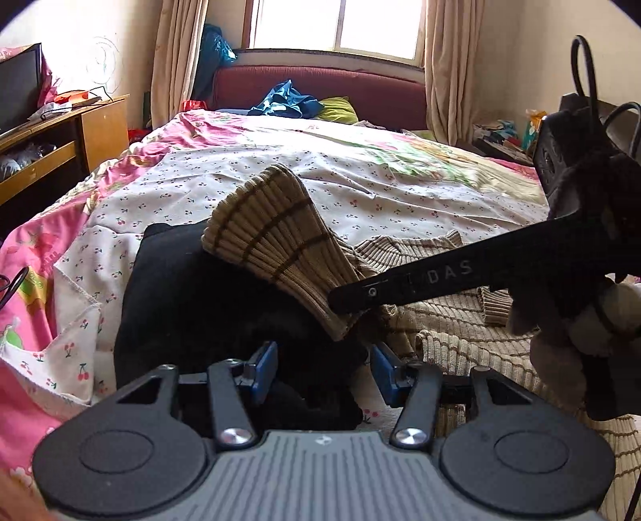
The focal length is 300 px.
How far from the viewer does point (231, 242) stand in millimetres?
198

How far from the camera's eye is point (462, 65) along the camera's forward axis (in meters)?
1.563

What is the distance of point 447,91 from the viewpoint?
1.693 metres

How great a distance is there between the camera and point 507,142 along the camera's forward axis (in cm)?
153.3

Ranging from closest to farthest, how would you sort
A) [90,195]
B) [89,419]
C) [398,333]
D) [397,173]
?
[89,419]
[398,333]
[90,195]
[397,173]

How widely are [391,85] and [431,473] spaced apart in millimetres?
2344

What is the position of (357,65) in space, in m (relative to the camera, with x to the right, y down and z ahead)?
(0.262, -1.633, 1.865)

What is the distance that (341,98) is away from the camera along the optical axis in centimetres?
186.0

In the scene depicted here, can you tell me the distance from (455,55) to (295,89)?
1.201m

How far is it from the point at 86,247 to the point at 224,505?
406 millimetres

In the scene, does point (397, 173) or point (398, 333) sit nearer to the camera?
point (398, 333)

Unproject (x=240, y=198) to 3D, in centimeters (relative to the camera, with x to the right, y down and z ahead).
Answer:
(-5.8, -5.6, 19.9)

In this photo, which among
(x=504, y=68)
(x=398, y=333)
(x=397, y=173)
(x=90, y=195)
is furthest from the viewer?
(x=504, y=68)

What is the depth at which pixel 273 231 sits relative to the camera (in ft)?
0.655

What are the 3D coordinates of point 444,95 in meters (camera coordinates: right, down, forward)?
(0.868, -1.309, 1.714)

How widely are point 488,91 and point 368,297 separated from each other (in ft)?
8.197

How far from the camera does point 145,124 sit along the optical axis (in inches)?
71.73

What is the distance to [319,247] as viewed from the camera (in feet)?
0.675

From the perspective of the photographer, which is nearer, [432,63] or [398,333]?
[398,333]

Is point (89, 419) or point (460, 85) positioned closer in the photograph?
point (89, 419)

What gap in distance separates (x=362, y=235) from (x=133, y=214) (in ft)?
1.148

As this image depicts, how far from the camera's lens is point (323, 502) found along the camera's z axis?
4.3cm

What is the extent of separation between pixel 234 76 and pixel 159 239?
217.3 centimetres
